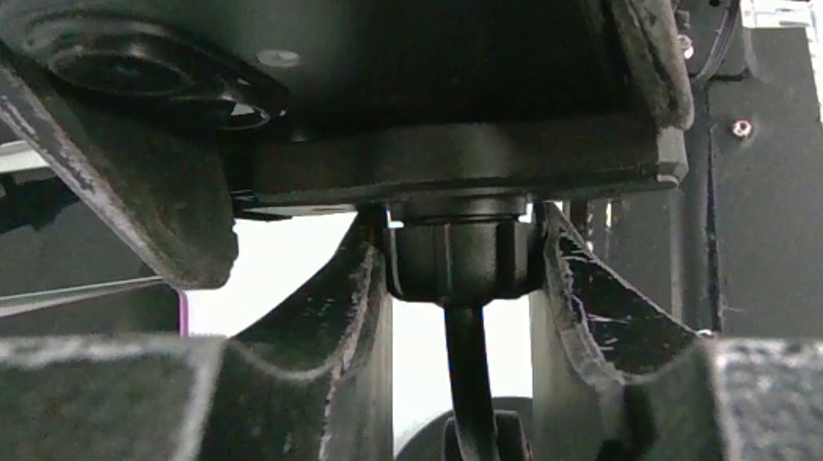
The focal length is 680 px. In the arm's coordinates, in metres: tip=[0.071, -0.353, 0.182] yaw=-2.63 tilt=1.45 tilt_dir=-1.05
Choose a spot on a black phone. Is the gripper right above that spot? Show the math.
Black phone: pixel (27, 245)
Where the gripper would land: (506, 384)
Gap right in the picture ≈ -0.237 m
Gap up in the picture ≈ 0.066 m
Picture right, in the arm's axes = (cos(yaw), sin(yaw)) = (cos(-2.63), sin(-2.63)) = (-0.872, -0.490)
Picture up, in the arm's axes = (-sin(yaw), cos(yaw)) = (0.490, -0.872)
Move = gap right * picture right + gap up * picture up = -0.237 * (-0.872, -0.490) + 0.066 * (0.490, -0.872) = (0.239, 0.059) m
New position = tip + move = (0.071, -0.353) + (0.239, 0.059) = (0.310, -0.294) m
Distance to move = sqrt(0.239^2 + 0.059^2) = 0.246 m
Lined up (within 0.02 m)? 0.246 >= 0.02, so no
